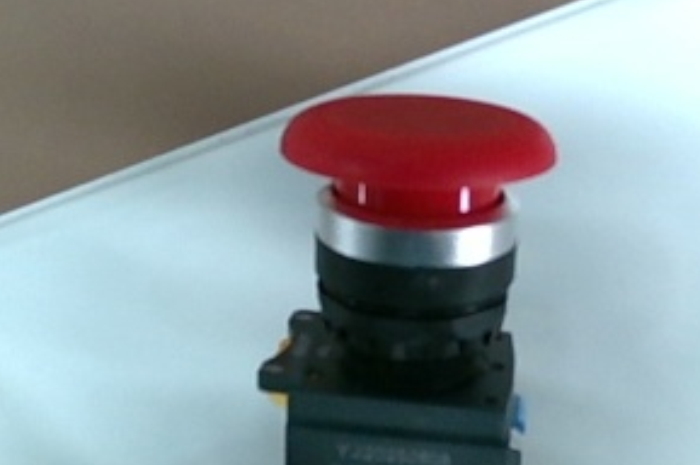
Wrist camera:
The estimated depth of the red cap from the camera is 5 inches.
